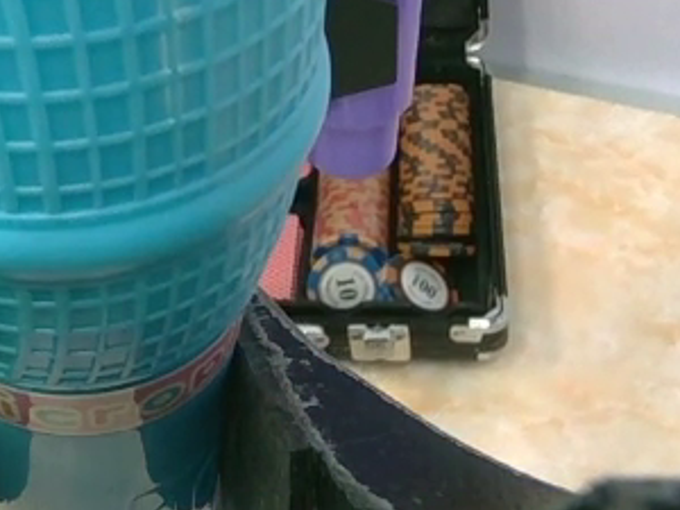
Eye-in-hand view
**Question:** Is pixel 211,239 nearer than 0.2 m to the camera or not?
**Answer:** yes

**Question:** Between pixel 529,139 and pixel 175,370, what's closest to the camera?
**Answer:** The nearer one is pixel 175,370.

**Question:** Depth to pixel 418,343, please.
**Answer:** Looks like 0.497 m.

